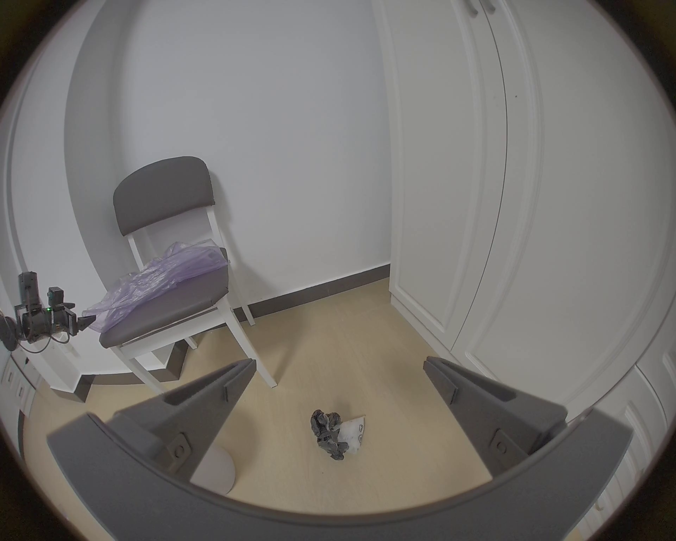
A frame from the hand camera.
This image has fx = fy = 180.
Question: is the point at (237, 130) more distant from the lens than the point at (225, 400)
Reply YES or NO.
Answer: YES

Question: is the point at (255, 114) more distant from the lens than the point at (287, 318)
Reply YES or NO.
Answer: NO

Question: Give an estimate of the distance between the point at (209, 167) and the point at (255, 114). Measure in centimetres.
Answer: ~25.9 cm

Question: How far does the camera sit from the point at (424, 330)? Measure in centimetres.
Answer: ~65.8 cm

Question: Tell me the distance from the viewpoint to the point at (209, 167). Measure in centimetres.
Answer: ~53.5 cm

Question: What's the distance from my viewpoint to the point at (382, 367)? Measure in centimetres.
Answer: ~60.9 cm

